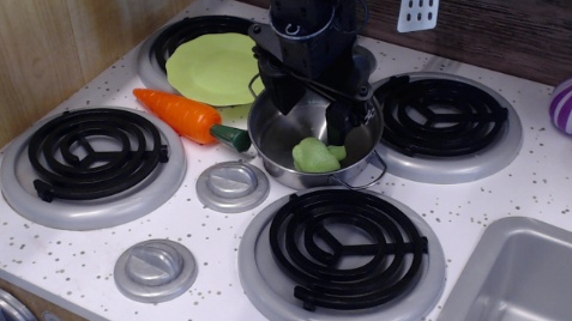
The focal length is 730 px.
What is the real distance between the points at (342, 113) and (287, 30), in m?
0.070
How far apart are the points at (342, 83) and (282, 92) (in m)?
0.074
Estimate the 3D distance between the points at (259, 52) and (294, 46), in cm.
6.1
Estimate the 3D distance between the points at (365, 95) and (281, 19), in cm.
7.2
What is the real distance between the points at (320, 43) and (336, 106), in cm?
4.5
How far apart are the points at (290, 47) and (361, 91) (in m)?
0.053
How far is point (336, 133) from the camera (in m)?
0.508
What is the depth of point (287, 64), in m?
0.486
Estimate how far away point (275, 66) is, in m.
0.509
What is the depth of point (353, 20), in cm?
47.2
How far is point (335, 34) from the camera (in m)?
0.464
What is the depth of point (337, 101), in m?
0.485
